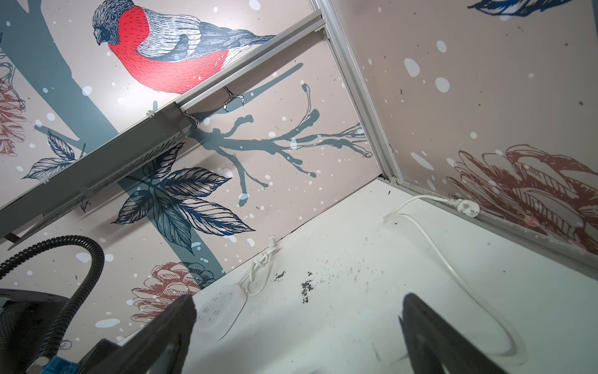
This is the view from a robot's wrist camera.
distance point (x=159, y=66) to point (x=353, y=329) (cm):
65.1
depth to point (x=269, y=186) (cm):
61.1
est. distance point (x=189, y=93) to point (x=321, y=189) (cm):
41.0
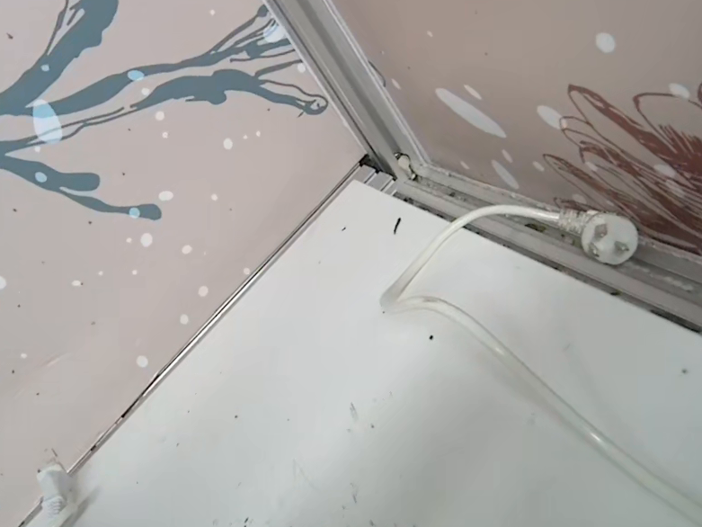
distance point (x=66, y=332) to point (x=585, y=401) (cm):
41.5
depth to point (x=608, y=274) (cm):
34.4
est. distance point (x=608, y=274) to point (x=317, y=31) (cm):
29.9
